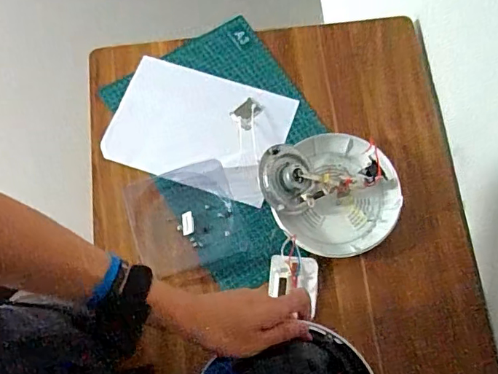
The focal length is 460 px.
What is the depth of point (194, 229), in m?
0.719
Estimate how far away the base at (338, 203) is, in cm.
71.5
